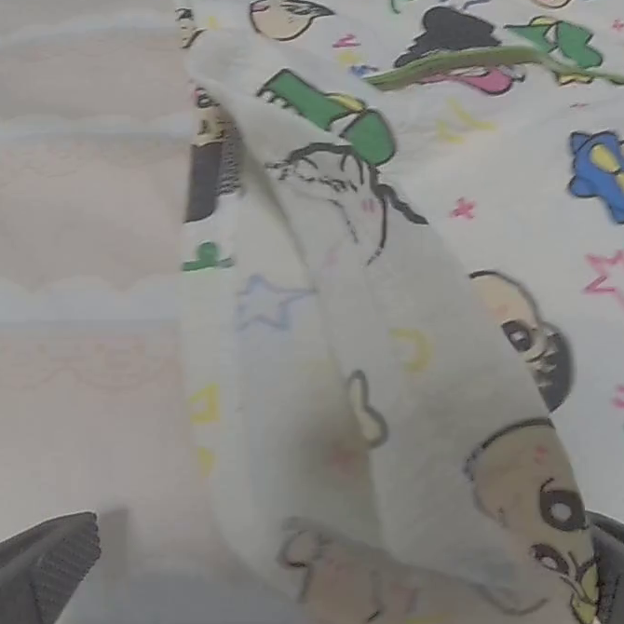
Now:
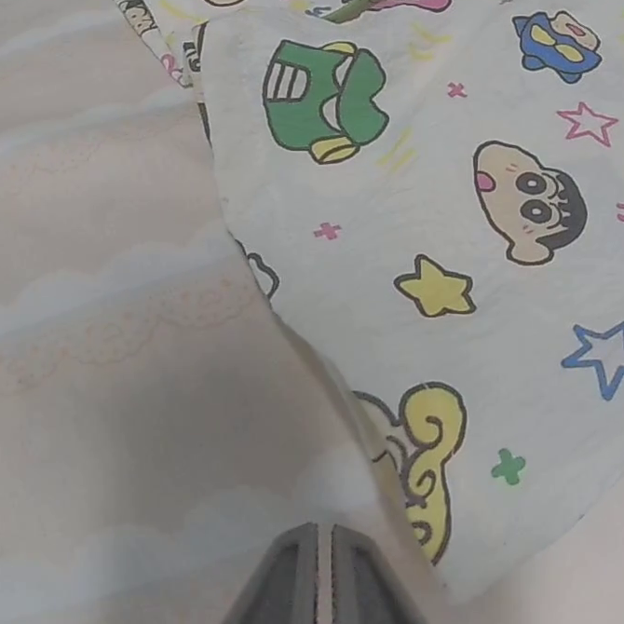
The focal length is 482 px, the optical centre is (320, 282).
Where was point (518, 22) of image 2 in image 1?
[578, 138]
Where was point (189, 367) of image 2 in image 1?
[75, 421]
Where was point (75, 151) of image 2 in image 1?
[69, 157]
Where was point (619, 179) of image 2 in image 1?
out of view
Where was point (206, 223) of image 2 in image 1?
[151, 275]
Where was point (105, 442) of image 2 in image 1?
out of view
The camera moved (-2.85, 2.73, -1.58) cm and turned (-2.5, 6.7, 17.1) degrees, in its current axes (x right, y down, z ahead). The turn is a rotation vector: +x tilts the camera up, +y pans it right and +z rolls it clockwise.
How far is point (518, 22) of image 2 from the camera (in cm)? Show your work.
In image 1: (578, 138)
Lens distortion: too large to triangulate
Depth ≈ 18.5 cm
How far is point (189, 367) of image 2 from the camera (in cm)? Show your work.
In image 1: (75, 421)
Lens distortion: too large to triangulate
Depth ≈ 12.2 cm
